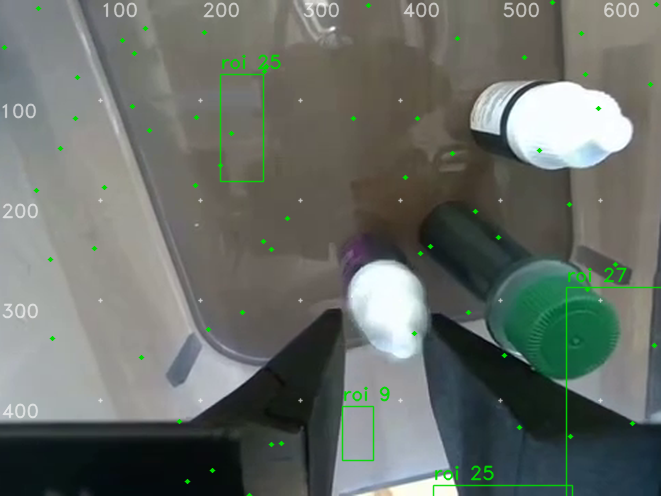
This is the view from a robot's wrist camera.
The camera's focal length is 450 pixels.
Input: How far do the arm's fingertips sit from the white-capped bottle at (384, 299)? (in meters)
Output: About 0.012 m from the white-capped bottle at (384, 299).
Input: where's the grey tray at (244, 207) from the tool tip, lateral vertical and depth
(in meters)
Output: Travel 0.039 m left, 0.023 m up and 0.031 m forward.
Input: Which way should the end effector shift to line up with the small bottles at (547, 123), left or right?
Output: Confirmed: right.
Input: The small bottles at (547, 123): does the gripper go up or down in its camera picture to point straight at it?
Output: Up, toward the small bottles at (547, 123).
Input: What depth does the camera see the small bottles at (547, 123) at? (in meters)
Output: Roughly 0.085 m from the viewpoint.
